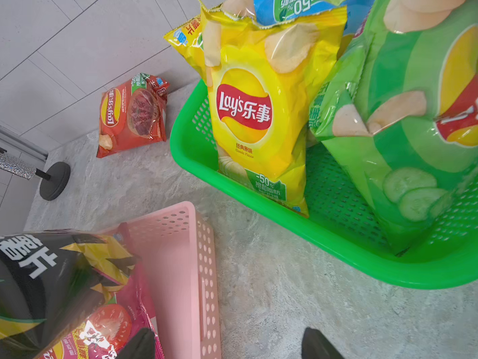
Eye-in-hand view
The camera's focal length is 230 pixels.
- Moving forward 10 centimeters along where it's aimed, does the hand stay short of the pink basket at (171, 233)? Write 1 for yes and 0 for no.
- 1
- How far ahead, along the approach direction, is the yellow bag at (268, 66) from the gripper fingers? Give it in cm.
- 17.2 centimeters
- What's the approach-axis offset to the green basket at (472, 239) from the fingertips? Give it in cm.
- 7.9 centimeters
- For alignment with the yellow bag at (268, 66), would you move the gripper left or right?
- right
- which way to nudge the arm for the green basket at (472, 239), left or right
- right
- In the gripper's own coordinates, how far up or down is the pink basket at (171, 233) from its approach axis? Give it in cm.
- 12.4 centimeters down
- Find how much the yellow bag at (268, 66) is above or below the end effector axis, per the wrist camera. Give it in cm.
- 10.2 centimeters up
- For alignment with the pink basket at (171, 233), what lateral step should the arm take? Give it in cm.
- 10.1 centimeters to the left
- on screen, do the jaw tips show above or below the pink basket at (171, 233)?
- below
